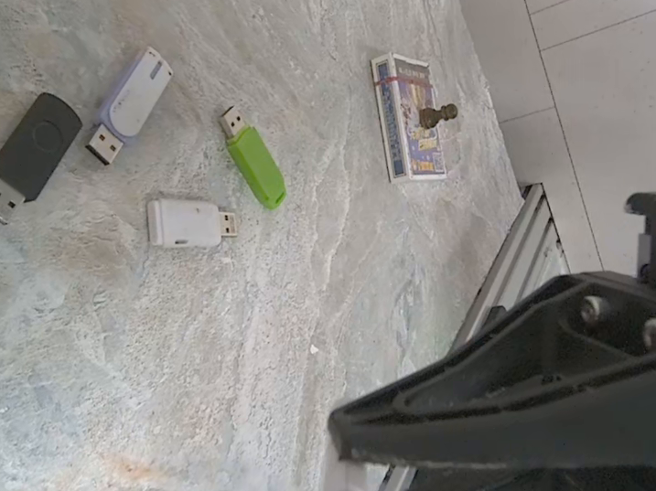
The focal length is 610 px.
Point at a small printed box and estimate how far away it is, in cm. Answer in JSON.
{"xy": [409, 122], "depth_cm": 44.6}
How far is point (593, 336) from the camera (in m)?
0.146
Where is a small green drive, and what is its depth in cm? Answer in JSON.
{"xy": [254, 165], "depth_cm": 32.6}
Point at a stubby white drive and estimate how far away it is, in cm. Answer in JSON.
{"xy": [186, 220], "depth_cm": 28.5}
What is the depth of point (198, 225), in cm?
28.9
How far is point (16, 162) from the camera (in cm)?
22.6
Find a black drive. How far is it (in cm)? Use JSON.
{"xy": [27, 152], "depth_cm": 23.0}
